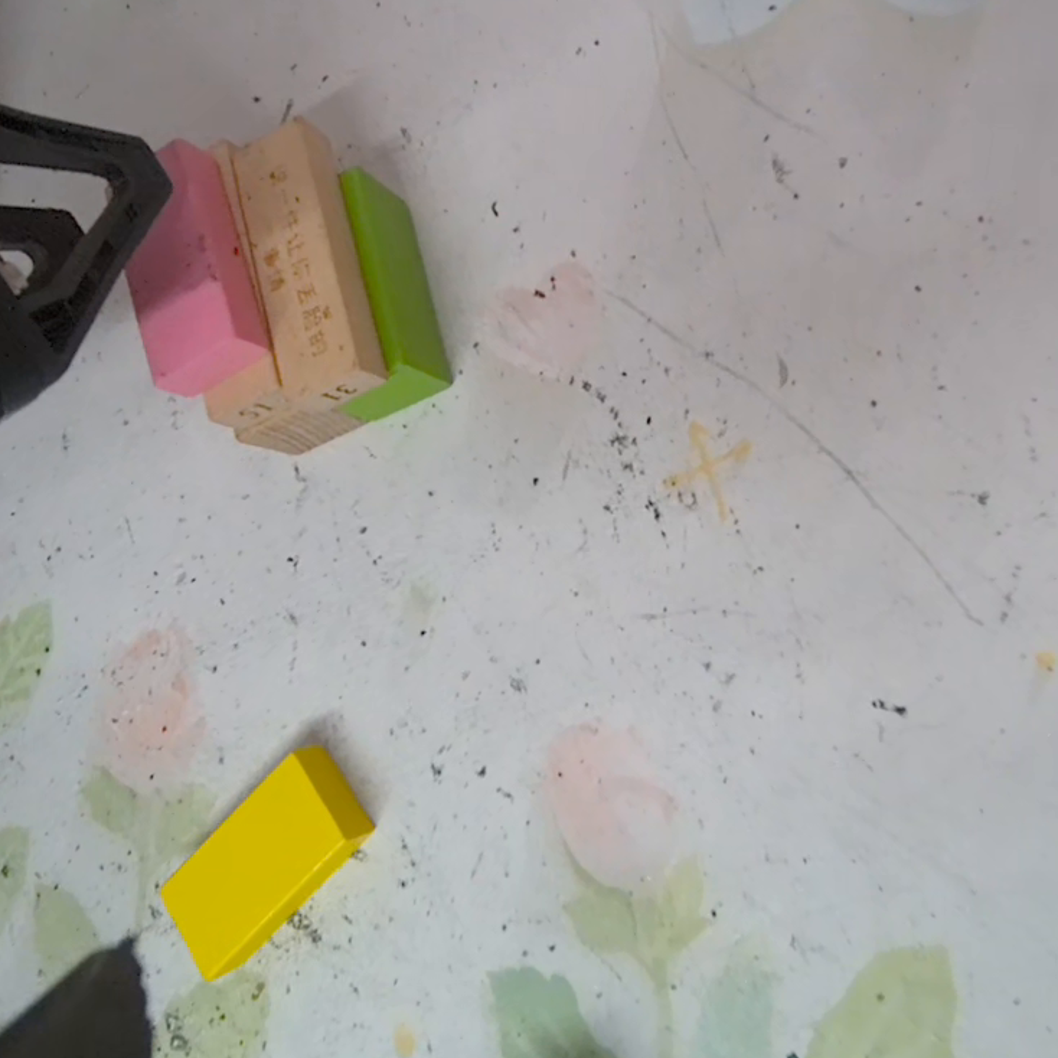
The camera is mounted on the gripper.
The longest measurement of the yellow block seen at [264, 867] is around 6.4 centimetres.
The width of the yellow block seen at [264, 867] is 3.3 centimetres.
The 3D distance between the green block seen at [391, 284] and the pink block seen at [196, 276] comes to 5.1 centimetres.
